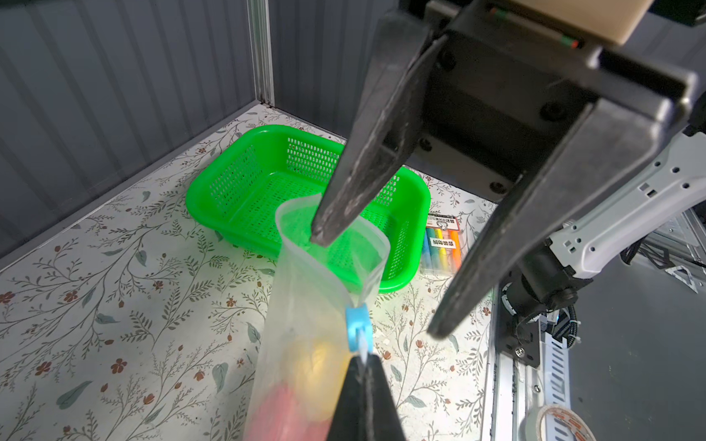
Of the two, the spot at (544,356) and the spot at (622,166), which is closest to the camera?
spot at (622,166)
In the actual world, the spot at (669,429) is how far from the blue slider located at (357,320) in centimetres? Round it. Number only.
64
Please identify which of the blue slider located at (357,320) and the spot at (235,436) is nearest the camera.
blue slider located at (357,320)
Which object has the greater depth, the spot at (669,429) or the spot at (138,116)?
spot at (138,116)
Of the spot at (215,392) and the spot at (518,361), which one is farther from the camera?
spot at (518,361)
